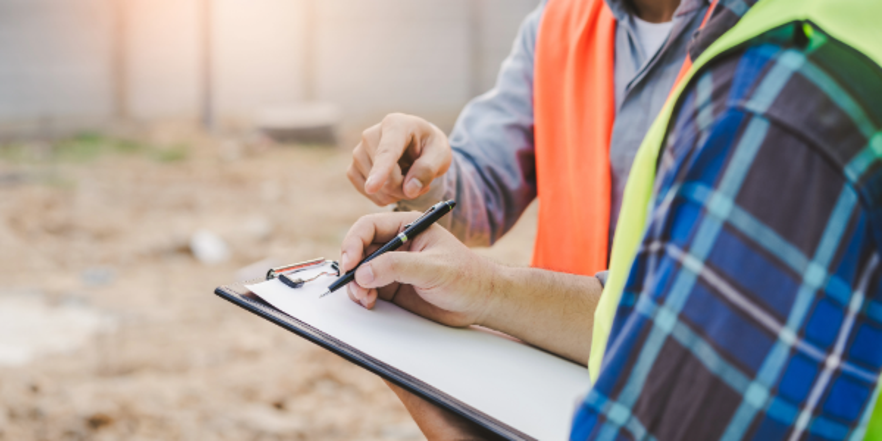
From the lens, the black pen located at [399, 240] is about 31.5 in away.
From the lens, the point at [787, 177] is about 20.1 in away.
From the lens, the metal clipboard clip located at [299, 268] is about 33.0 in away.
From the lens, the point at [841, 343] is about 20.5 in away.
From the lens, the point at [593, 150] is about 38.0 in away.
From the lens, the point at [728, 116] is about 20.5 in away.
